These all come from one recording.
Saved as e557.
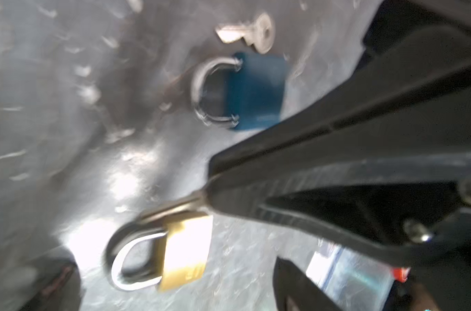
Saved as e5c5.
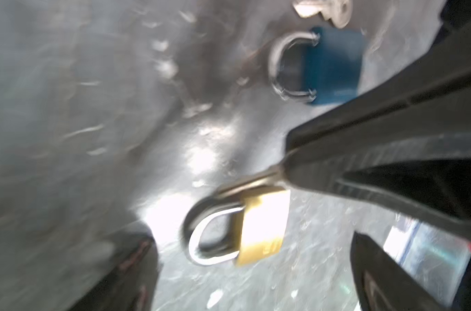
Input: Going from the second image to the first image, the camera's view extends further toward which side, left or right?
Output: right
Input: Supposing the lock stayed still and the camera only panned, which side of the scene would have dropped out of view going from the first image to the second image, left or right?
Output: right
